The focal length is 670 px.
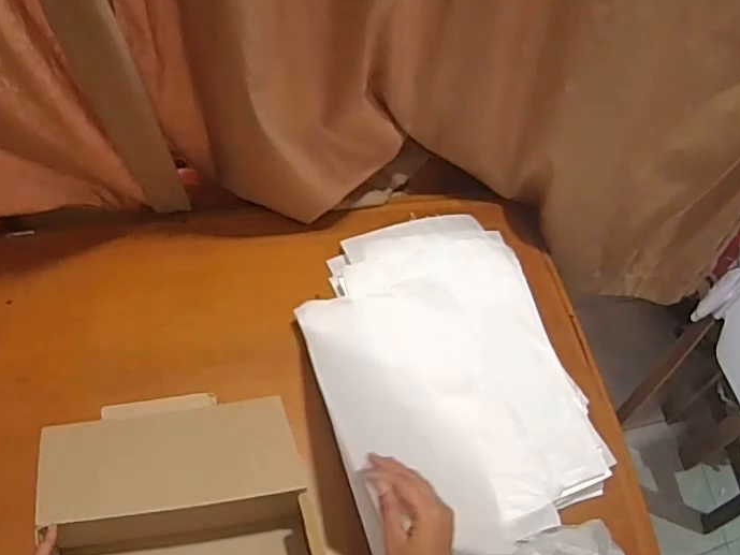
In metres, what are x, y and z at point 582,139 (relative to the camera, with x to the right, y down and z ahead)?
(0.286, -0.181, 0.839)

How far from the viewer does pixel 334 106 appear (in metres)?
0.799

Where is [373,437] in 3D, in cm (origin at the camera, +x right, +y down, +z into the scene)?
(0.7, 17.4, 71.1)

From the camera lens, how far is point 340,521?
2.270ft

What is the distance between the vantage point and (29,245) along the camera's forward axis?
2.772 feet

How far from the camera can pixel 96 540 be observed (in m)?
0.576

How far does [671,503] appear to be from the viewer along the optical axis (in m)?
1.553

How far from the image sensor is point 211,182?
95.8 cm

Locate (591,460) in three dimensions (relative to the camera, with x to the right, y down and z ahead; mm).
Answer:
(279, 220, 766)

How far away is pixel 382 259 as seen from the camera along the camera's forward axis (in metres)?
0.895

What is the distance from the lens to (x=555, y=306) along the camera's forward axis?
929mm

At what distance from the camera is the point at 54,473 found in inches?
23.51
